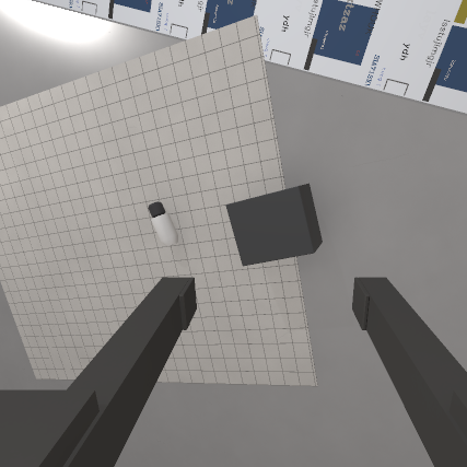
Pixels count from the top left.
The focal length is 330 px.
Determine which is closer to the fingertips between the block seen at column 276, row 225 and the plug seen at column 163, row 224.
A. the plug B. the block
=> B.
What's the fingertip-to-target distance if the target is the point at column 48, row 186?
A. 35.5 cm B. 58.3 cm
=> A.
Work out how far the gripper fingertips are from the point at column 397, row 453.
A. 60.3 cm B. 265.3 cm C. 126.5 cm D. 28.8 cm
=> D.
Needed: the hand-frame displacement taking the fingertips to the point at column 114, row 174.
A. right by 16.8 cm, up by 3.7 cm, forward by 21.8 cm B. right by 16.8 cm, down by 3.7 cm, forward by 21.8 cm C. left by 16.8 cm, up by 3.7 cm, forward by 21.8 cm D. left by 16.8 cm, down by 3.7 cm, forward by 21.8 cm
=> C.
